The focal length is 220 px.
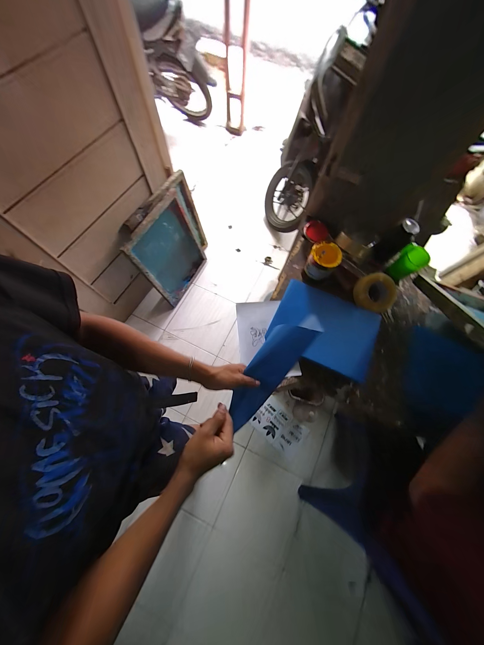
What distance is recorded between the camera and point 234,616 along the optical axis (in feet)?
3.392

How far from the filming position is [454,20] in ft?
1.503

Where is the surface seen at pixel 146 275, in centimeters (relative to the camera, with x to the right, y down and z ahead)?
(-52.9, -26.1, 120.0)

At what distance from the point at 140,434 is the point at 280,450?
3.491 ft

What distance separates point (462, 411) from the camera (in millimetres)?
625

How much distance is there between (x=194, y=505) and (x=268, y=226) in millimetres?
1948

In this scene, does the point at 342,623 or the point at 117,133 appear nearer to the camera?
the point at 117,133

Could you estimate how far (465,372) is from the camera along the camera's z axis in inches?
26.26

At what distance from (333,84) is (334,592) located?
244.7 cm

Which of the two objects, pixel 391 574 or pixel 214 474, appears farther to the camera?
pixel 214 474

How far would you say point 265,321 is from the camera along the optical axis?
0.843 m

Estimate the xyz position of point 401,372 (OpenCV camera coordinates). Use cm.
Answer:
(57.2, 18.0, 77.4)

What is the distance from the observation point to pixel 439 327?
2.891 feet

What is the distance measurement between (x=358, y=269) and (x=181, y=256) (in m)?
1.063

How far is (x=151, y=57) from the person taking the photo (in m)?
1.569

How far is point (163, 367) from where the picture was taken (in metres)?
0.423

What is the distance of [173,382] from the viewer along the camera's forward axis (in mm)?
774

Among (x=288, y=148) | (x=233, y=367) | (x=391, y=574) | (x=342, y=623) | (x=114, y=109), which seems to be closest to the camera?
(x=233, y=367)

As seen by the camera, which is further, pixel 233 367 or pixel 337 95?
pixel 337 95

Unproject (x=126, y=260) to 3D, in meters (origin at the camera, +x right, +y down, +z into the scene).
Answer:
(-0.618, -0.333, 1.157)

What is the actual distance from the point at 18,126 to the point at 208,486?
1.582 metres

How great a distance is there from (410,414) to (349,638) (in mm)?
1210

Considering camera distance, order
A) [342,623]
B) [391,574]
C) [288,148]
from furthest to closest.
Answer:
[288,148]
[342,623]
[391,574]
